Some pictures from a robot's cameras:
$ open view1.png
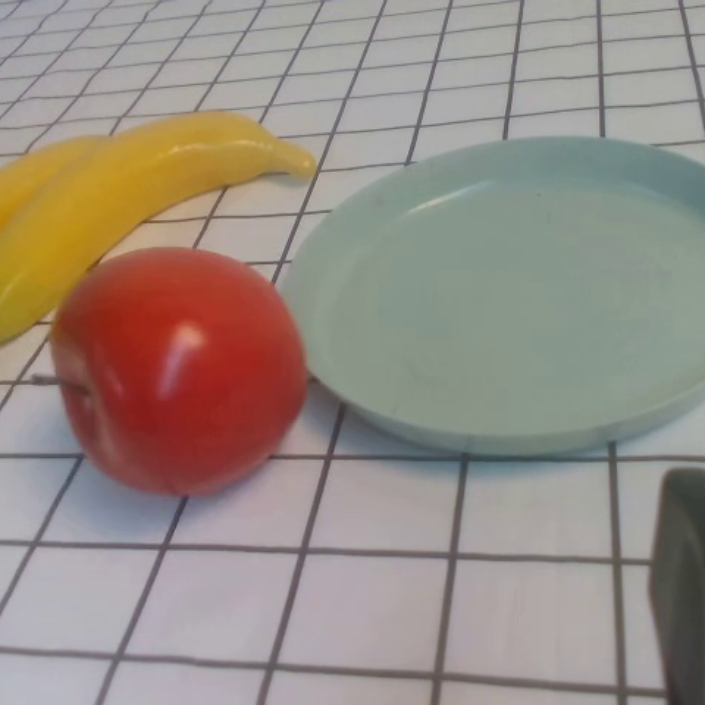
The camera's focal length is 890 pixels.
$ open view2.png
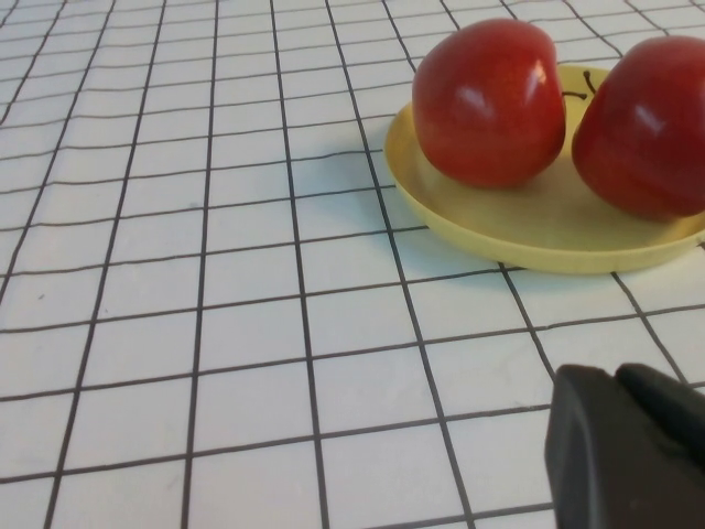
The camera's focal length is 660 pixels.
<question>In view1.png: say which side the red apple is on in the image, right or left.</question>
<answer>left</answer>
